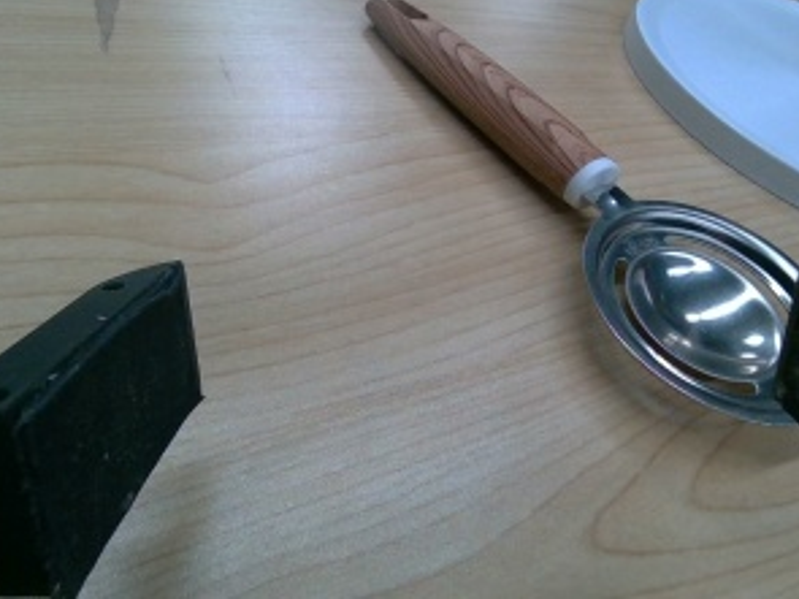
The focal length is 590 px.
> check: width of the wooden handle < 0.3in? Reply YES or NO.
NO
